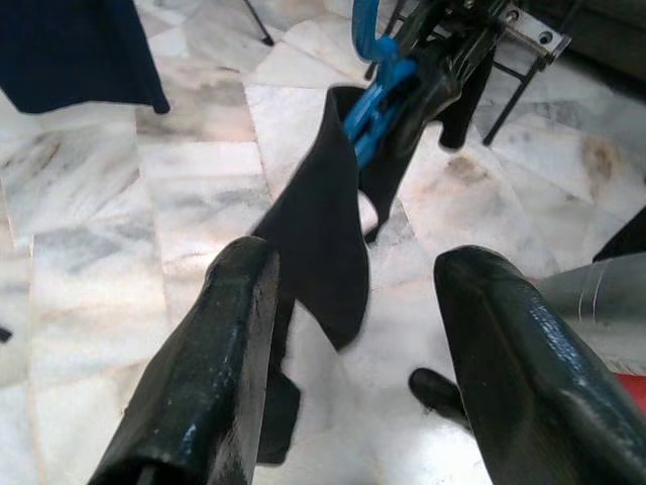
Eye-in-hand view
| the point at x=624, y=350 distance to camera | 0.320 metres |
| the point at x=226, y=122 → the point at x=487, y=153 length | 0.731 metres |
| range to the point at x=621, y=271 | 0.318 metres |
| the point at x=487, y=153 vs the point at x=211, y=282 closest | the point at x=211, y=282 |
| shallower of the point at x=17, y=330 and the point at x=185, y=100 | the point at x=17, y=330 |
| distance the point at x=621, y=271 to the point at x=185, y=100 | 1.123 metres |
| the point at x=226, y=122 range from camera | 1.119 metres |
